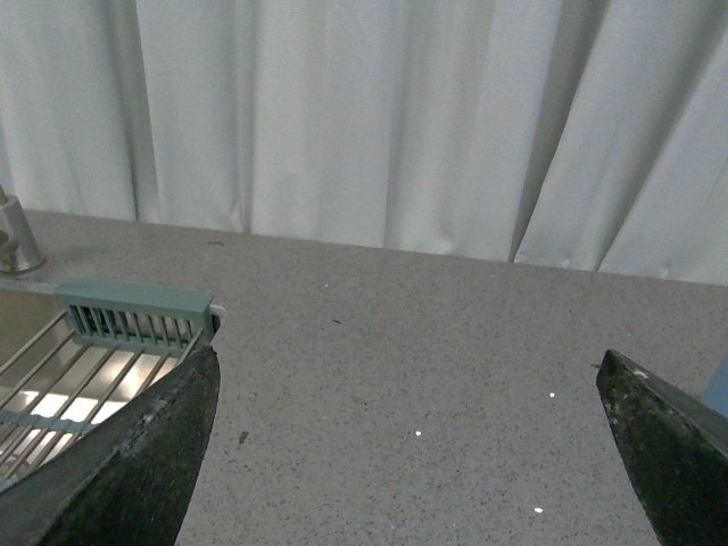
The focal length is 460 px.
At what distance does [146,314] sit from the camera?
53.9 centimetres

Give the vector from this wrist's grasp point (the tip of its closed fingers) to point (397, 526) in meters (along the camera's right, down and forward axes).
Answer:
(0.017, 0.165, 0.240)

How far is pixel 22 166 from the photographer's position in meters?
0.680

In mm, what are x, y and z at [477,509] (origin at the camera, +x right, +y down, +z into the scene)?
(90, 181, 356)

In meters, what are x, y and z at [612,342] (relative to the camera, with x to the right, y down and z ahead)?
(0.296, 0.075, 0.536)

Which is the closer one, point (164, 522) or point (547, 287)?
point (164, 522)

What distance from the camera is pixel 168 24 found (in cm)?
54.4

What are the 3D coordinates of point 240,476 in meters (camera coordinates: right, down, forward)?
(-0.100, 0.159, 0.366)

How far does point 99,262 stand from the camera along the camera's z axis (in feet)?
2.022

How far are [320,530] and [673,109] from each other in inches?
23.71

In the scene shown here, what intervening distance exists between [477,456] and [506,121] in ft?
1.288

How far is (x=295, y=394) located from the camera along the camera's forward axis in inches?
17.38

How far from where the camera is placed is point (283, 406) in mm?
428

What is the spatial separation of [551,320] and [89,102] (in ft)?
2.209

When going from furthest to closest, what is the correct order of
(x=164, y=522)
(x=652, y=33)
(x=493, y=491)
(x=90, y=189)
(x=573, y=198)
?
1. (x=90, y=189)
2. (x=573, y=198)
3. (x=652, y=33)
4. (x=493, y=491)
5. (x=164, y=522)

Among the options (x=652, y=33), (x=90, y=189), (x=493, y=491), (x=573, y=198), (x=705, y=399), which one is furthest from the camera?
(x=90, y=189)

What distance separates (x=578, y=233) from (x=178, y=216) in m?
0.596

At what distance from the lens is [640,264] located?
2.140 feet

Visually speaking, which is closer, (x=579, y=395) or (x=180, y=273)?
(x=579, y=395)

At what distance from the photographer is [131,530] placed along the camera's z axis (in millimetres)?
69

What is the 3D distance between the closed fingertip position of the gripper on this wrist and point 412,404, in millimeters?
354

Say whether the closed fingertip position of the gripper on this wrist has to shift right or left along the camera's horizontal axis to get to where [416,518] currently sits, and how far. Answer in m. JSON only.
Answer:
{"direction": "right", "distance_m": 0.032}

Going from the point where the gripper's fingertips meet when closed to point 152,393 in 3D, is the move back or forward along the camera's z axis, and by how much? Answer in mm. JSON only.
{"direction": "back", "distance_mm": 21}

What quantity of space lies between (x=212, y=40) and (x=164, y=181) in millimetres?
213

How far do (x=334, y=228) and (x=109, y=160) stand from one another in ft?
1.127

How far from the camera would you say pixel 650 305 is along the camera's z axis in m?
0.604

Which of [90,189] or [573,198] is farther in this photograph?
[90,189]
